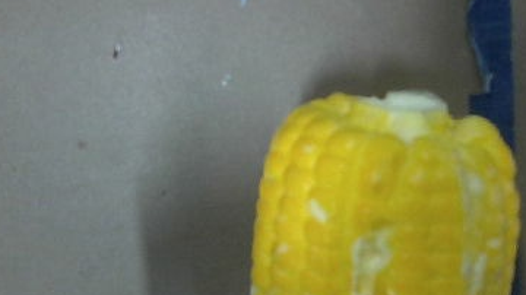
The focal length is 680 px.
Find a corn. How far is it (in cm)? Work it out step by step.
Position in the image: (383, 247)
Opposite edges: (252, 274), (509, 293)
Size in the image = sqrt((509 - 252)**2 + (293 - 274)**2) = 258 px
Real size ~ 5.2 cm
Depth = focal length * real size / size in the image = 680 * 5.2 / 258 = 13.7 cm
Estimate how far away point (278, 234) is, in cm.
13.3
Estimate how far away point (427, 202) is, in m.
0.125
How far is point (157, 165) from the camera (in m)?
0.176
